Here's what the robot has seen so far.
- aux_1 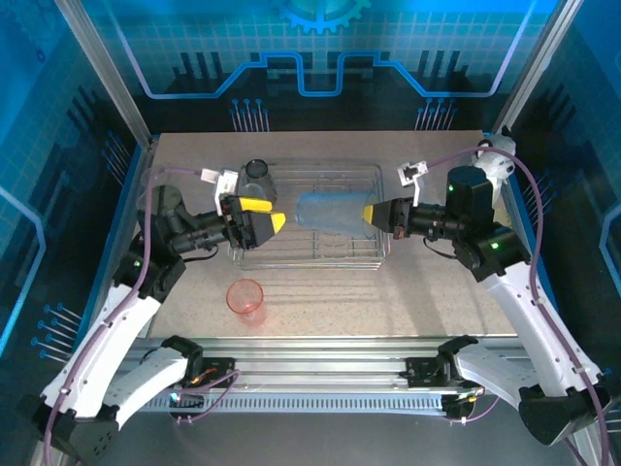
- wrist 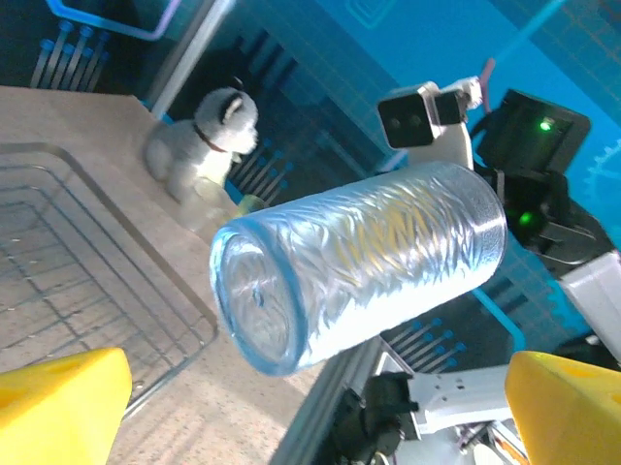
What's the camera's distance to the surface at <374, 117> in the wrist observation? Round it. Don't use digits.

Seventy-five centimetres

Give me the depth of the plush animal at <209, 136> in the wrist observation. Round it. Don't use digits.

Sixty-six centimetres

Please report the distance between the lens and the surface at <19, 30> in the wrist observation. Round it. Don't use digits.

Fifty-seven centimetres

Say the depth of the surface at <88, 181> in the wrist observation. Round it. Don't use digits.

Forty-five centimetres

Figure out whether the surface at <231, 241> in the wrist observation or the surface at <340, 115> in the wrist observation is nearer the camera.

The surface at <231, 241> in the wrist observation

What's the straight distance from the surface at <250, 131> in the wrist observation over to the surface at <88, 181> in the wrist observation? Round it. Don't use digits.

Thirty centimetres

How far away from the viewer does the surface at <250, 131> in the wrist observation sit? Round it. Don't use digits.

Sixty-eight centimetres

